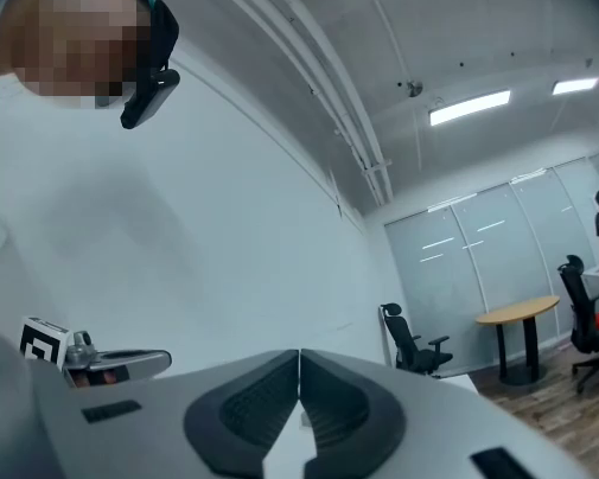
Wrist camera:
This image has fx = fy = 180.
At what distance from the camera does the spot at pixel (439, 259) appear, in cm? 205 cm
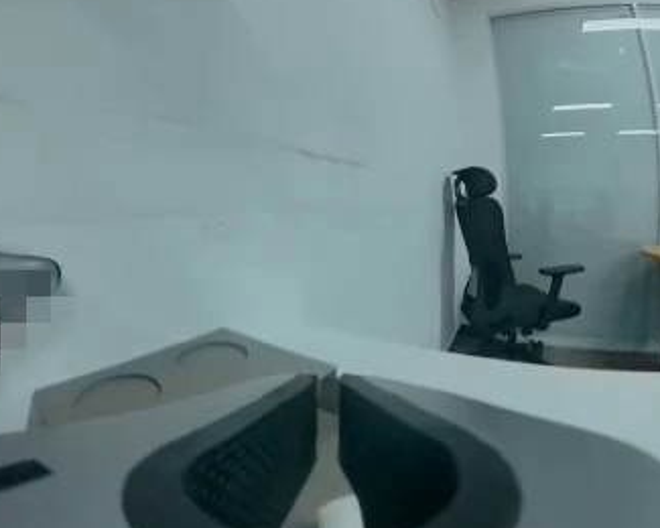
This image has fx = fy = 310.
At what distance from the camera does the spot at pixel (325, 98) appear, in cm? 56 cm
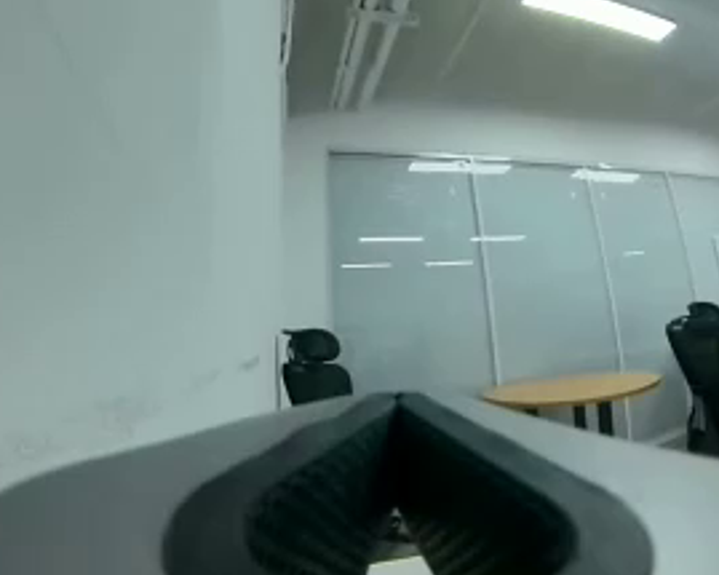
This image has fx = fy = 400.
At what distance from the camera does the spot at pixel (672, 308) appear, in cm? 282 cm
